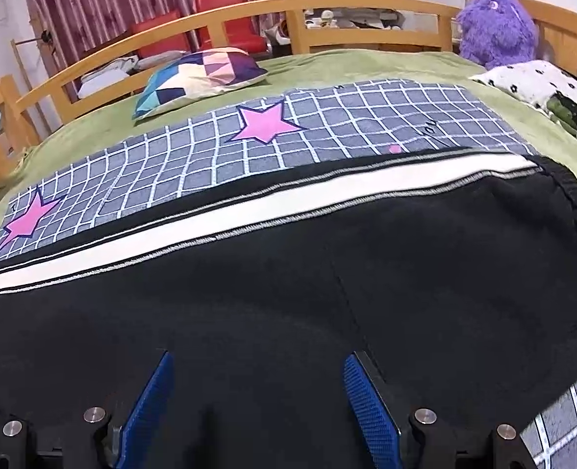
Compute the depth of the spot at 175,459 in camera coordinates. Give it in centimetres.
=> approximately 12.2 cm
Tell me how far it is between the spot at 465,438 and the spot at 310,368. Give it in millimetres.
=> approximately 109 mm
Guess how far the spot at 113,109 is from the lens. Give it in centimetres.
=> approximately 85.7 cm
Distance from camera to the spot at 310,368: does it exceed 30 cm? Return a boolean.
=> false
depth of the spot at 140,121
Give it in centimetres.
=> approximately 69.6 cm
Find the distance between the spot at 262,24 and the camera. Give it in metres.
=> approximately 1.862 m
